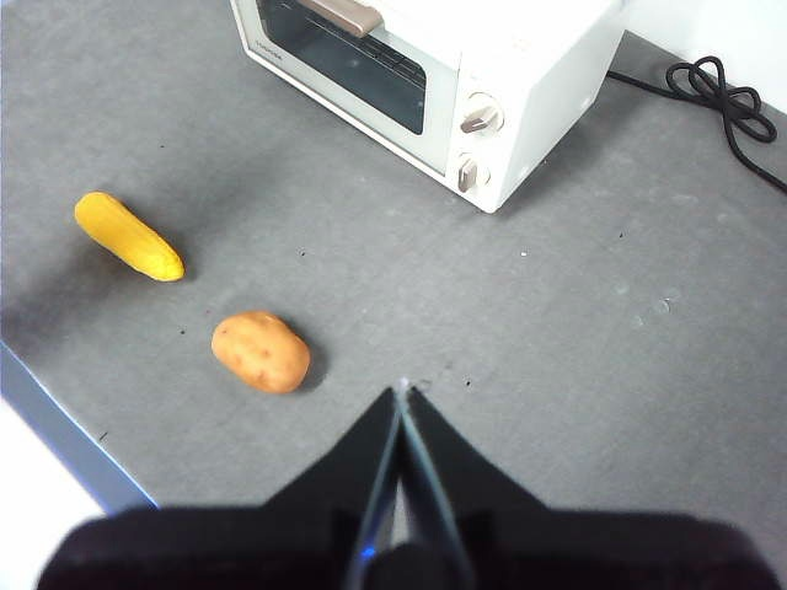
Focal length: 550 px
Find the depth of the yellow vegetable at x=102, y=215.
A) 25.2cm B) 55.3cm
B
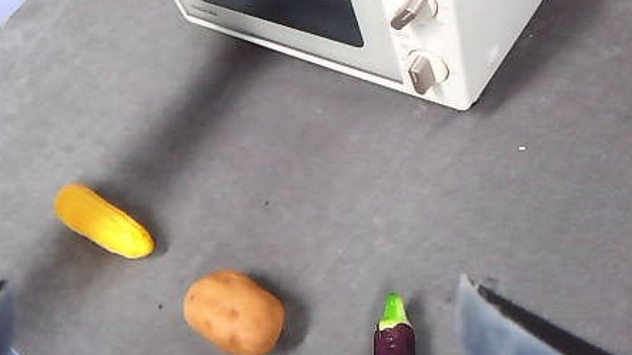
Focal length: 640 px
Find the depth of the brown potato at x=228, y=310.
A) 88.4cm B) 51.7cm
B
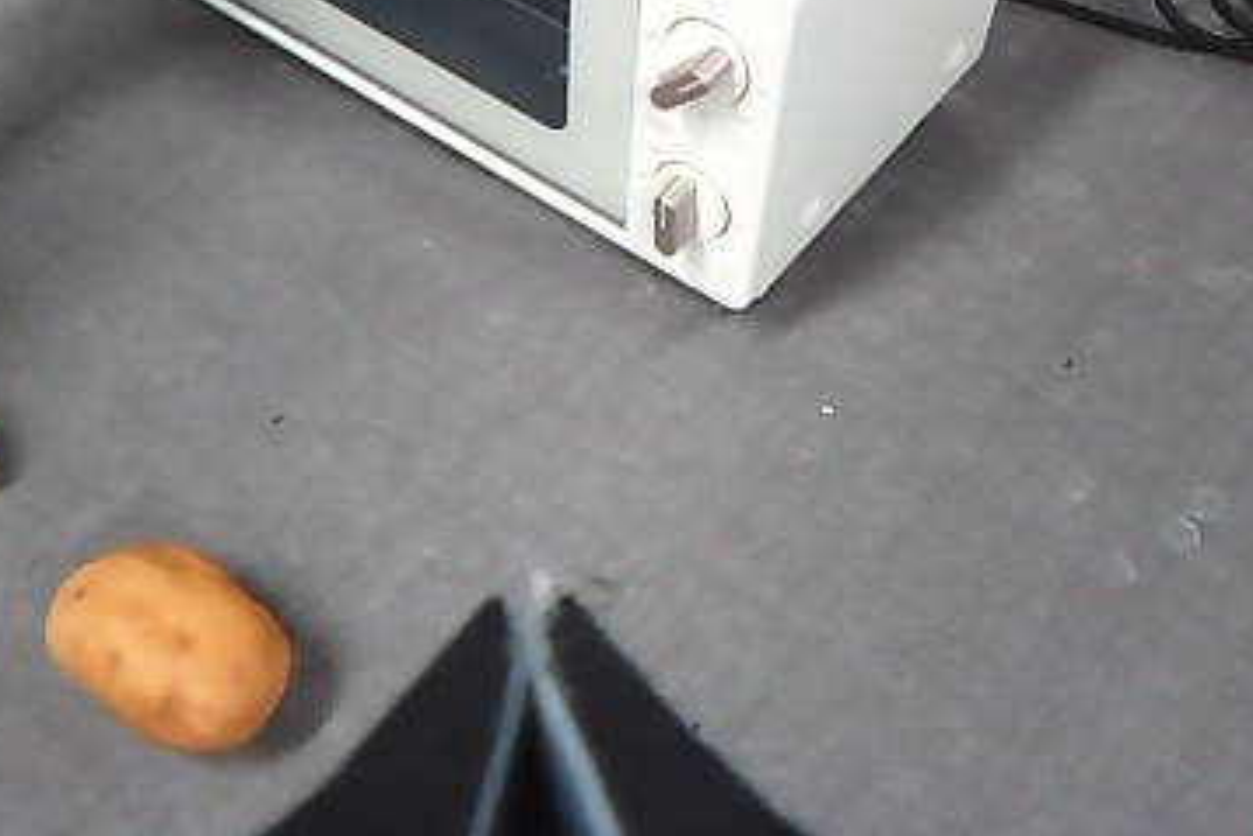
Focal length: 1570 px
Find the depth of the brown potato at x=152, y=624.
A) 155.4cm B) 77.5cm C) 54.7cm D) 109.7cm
C
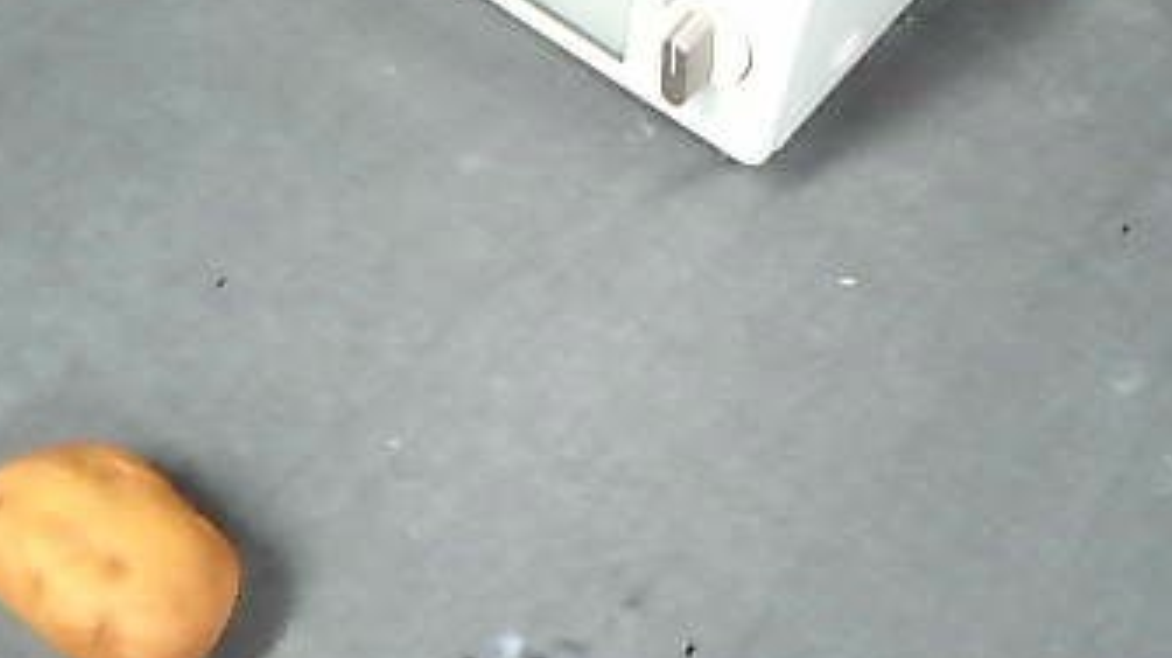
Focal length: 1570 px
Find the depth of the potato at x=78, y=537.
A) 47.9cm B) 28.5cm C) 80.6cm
A
